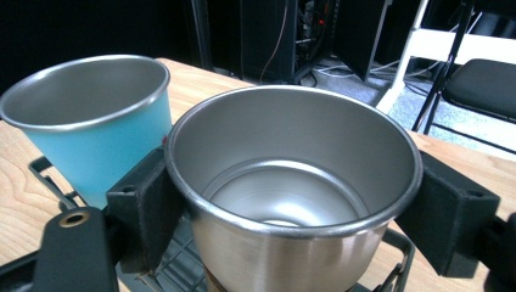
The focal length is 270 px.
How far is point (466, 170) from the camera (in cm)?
31.1
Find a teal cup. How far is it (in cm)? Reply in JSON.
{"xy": [88, 108], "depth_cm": 18.3}
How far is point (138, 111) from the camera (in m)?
0.132
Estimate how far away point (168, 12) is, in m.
1.305
